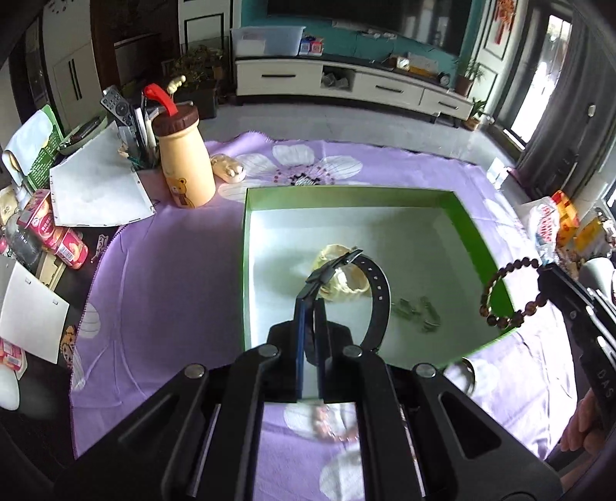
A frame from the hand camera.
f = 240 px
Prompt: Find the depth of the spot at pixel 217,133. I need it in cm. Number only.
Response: 127.2

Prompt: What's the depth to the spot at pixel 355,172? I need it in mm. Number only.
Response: 392

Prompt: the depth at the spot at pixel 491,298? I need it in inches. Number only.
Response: 8.5

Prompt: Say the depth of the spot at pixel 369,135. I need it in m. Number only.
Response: 1.387

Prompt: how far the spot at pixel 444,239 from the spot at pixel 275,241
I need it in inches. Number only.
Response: 9.5

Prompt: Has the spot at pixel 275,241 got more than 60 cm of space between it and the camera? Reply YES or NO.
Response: NO.

